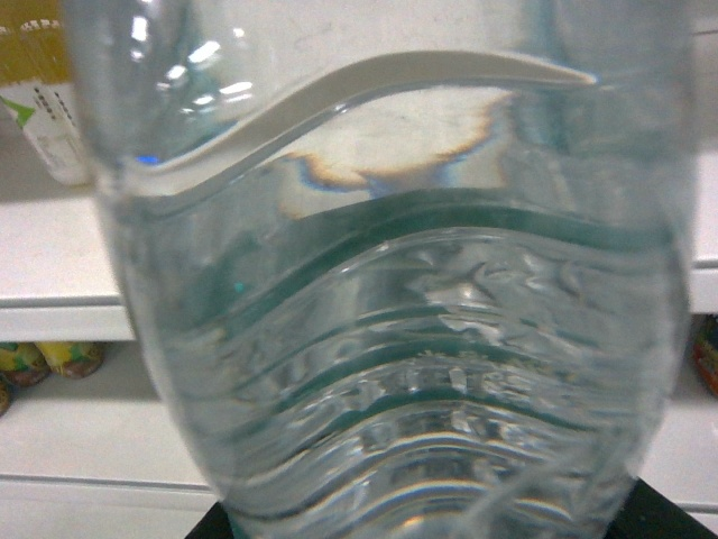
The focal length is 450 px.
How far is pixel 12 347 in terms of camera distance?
2.032ft

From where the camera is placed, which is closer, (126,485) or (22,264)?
(22,264)

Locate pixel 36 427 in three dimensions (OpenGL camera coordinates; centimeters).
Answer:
(-44.8, -20.0, -60.4)

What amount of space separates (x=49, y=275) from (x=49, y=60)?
185mm

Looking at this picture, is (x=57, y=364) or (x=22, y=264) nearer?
(x=22, y=264)

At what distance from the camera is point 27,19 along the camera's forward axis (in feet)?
1.15

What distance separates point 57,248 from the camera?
367mm

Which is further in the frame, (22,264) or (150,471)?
(150,471)

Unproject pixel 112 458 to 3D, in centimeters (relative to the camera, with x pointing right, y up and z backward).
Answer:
(-31.5, -22.2, -55.2)

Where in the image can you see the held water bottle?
(393,337)

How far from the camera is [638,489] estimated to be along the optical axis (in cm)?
7.1

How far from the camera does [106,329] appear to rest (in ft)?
1.05

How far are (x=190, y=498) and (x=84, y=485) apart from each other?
14.1 centimetres

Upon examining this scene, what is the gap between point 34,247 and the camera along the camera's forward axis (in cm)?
37.5

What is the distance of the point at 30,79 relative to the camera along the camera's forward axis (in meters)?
0.38

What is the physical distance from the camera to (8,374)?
0.63 meters

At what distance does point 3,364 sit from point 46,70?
17.86 inches
